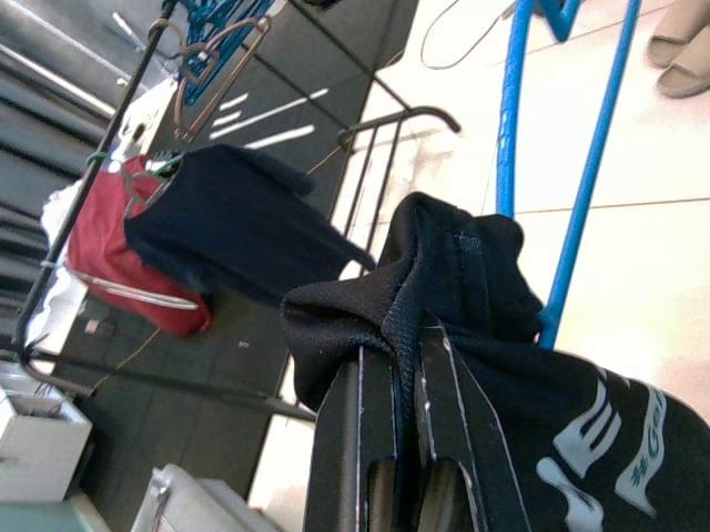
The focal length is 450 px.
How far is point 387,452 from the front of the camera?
6.4 cm

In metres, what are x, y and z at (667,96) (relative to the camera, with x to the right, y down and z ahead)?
(0.706, -0.378, 1.014)

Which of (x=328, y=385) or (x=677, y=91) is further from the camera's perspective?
(x=677, y=91)

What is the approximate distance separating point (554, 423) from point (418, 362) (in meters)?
0.063

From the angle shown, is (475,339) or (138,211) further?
(138,211)

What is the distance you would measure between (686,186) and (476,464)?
1.103 meters

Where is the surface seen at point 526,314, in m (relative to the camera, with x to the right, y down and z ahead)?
(0.049, 0.015, 0.131)

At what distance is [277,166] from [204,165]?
0.495 ft

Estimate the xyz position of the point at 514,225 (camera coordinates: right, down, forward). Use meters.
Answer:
(0.047, -0.011, 0.134)

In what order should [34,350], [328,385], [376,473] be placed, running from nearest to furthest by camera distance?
[376,473] < [328,385] < [34,350]

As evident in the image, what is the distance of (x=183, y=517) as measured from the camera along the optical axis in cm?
105.2

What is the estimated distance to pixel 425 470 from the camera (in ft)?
0.213

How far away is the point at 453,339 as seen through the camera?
0.343ft

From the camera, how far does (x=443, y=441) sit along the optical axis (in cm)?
6.5

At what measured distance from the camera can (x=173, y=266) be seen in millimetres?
939

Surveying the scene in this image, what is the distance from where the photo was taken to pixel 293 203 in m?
1.015

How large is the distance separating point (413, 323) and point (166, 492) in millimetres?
1268

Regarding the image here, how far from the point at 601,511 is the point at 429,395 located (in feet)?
0.272

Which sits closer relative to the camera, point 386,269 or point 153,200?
point 386,269

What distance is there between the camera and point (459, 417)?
69mm

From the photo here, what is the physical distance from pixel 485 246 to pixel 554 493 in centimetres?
6.6

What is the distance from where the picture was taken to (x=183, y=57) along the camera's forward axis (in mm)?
994

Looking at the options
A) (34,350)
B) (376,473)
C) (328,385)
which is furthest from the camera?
(34,350)
